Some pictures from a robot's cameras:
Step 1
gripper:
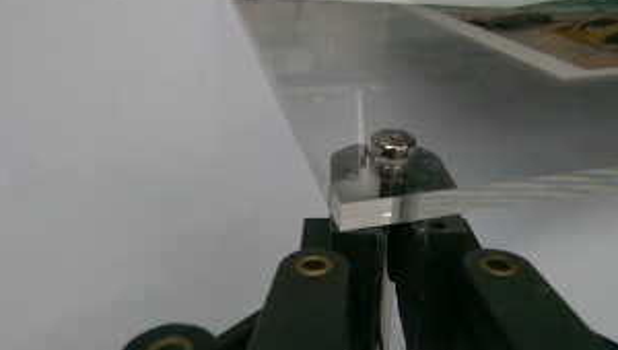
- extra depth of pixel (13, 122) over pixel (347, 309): 0.123 meters.
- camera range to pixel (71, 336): 0.131 meters.
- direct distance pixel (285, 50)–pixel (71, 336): 0.159 meters.
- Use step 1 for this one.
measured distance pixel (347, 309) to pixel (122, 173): 0.134 meters.
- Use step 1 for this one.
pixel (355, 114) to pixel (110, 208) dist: 0.103 meters.
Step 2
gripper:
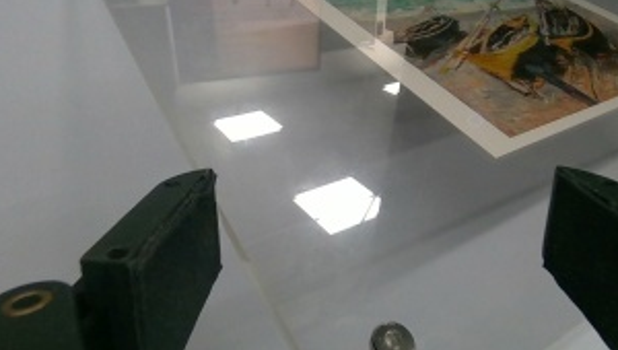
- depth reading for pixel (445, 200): 0.188 meters.
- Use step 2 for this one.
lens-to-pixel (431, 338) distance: 0.151 meters.
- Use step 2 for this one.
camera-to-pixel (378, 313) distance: 0.152 meters.
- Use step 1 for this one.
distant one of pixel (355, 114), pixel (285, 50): Pixel (285, 50).
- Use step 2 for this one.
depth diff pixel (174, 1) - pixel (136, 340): 0.154 meters.
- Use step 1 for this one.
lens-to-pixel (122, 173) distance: 0.173 meters.
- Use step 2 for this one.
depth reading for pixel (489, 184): 0.200 meters.
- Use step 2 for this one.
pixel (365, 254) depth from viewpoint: 0.165 meters.
